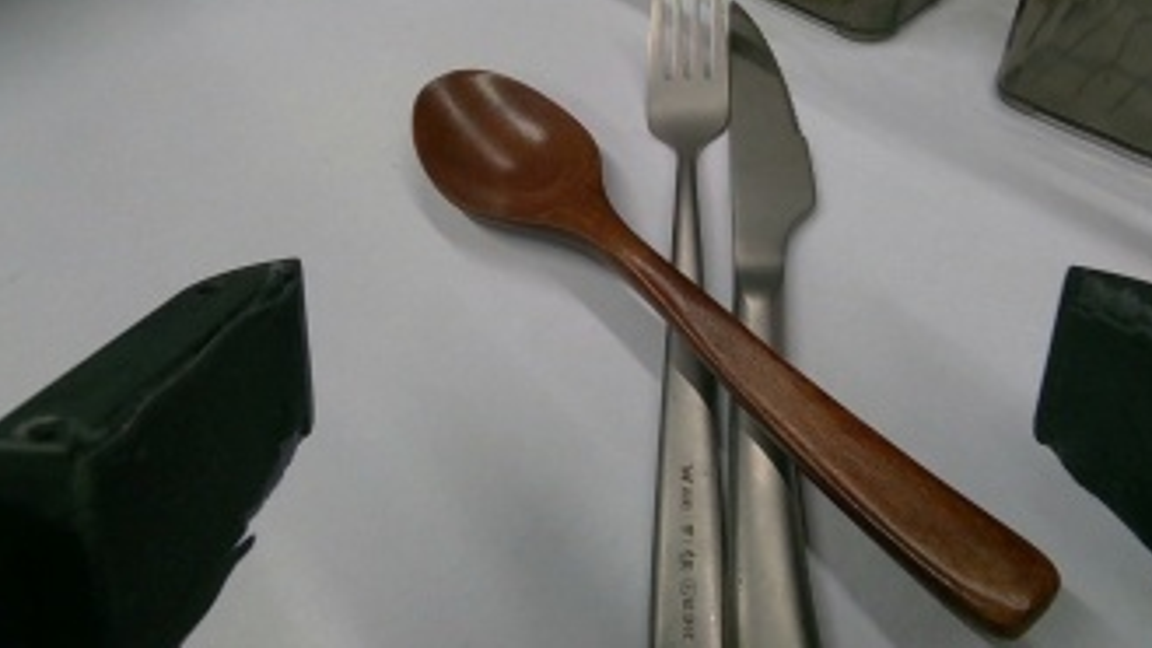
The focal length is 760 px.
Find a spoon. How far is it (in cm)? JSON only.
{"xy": [509, 152], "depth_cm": 19.0}
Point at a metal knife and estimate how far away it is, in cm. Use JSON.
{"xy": [772, 187], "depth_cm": 19.0}
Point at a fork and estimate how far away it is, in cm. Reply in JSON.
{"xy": [684, 33], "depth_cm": 24.2}
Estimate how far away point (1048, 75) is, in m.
0.192
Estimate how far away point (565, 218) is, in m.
0.177
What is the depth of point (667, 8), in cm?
25.3
